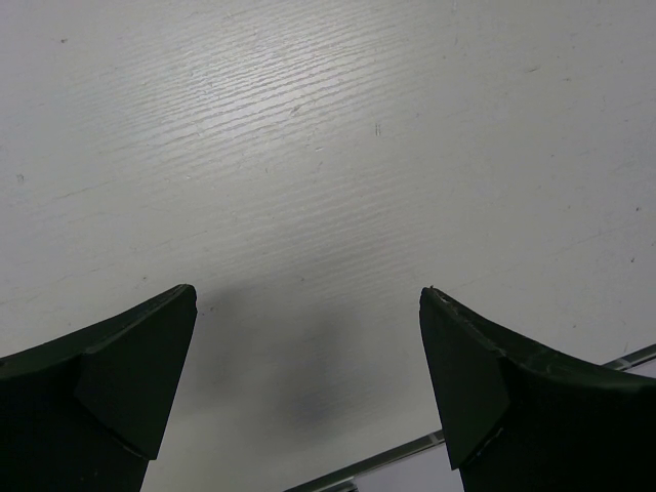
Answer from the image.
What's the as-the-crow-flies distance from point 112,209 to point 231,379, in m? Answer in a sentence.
A string stretched from point 112,209 to point 231,379 would measure 0.121 m.

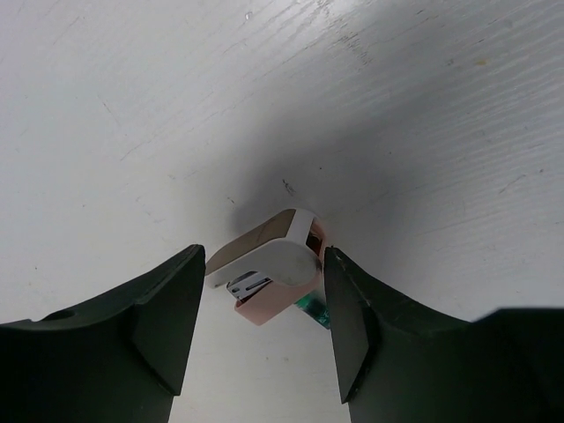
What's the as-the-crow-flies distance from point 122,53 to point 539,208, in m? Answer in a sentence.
A string stretched from point 122,53 to point 539,208 would measure 0.184 m.

